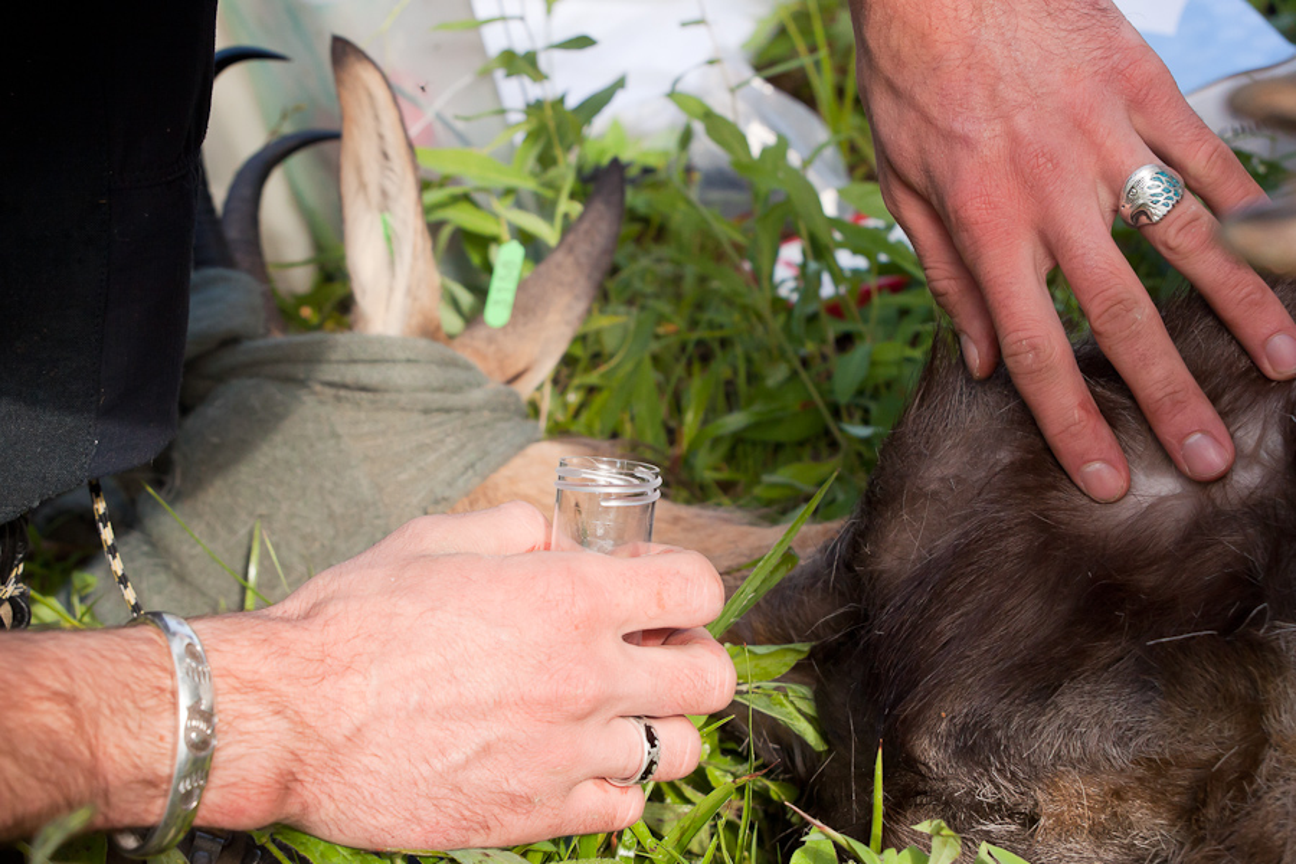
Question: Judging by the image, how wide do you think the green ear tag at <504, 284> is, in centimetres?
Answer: 1.0 cm

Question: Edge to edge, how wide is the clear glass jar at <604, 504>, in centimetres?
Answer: 2.7 cm

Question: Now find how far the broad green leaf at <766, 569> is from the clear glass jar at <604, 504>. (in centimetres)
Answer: 5.8 cm

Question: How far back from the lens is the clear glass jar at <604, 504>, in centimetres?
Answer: 34.1 cm

